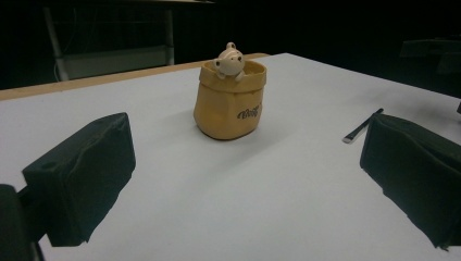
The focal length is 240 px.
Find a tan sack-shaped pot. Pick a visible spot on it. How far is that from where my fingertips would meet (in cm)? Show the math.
Where the fingertips would meet: at (251, 134), depth ≈ 11.2 cm
Tan sack-shaped pot: at (227, 110), depth ≈ 25.8 cm
Forward = object depth - fingertip depth = 25.8 - 11.2 = 14.6 cm
Right of the fingertips ≈ -1.3 cm
Down from the fingertips ≈ -2.4 cm
Distance = √(forward² + right² + down²) = √(14.6² + (-1.3)² + (-2.4)²) = 14.9 cm
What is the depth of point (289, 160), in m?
0.259
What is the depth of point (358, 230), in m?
0.185
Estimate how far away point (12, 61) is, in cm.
142.4
